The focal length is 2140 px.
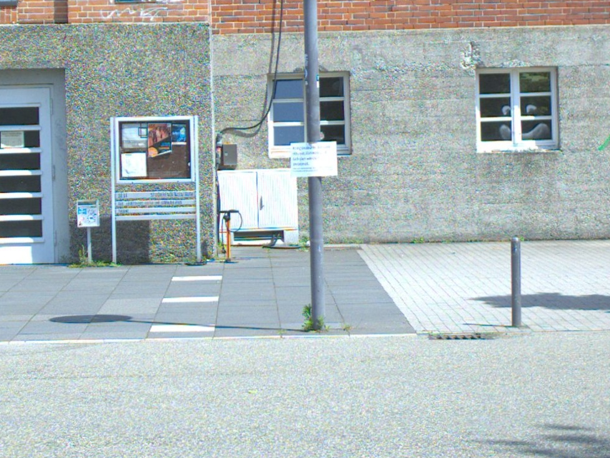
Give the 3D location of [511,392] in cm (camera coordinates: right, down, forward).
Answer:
(128, 100, 1330)

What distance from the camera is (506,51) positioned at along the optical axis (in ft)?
99.6

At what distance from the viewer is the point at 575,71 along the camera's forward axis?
30480 millimetres

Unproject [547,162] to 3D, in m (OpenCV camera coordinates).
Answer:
(3.44, -0.94, 30.43)

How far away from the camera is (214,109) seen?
27.4m

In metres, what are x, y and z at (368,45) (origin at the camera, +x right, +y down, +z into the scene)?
(0.90, -2.59, 30.31)

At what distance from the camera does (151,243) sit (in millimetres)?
27432

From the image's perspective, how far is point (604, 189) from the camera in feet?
99.9

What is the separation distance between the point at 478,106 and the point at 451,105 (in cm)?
40

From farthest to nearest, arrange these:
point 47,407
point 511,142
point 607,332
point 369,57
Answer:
1. point 511,142
2. point 369,57
3. point 607,332
4. point 47,407

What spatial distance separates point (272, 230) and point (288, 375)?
50.1 feet

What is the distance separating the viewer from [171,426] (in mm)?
11469

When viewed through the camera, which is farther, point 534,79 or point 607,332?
point 534,79

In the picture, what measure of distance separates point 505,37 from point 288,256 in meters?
4.93

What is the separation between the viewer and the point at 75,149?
1089 inches

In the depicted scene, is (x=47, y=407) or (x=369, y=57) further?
(x=369, y=57)

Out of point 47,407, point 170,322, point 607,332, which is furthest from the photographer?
point 170,322

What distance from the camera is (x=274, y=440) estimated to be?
10.9 metres

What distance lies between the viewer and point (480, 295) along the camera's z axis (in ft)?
72.2

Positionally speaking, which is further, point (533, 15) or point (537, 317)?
point (533, 15)

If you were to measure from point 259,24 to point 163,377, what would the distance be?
1592 centimetres

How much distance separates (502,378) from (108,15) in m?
14.1

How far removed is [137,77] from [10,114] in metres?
1.79
